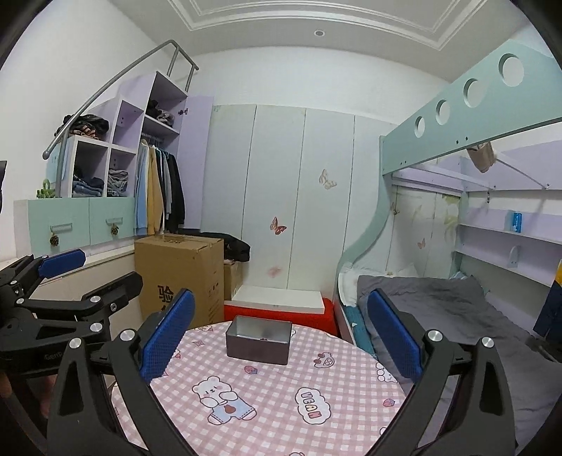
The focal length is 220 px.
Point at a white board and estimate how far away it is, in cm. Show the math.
Pixel: (272, 184)
Edge pixels: (245, 193), (296, 199)
Apparent size = √((296 - 245)² + (199 - 193)²) = 51 px
Actual size ≈ 38.6 cm
Depth = focal length · actual size / apparent size = 220 · 38.6 / 51 = 166.5 cm
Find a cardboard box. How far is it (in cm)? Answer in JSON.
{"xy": [233, 271], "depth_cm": 140.5}
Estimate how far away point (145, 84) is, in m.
1.020
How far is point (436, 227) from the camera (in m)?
1.516
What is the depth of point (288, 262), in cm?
166.9
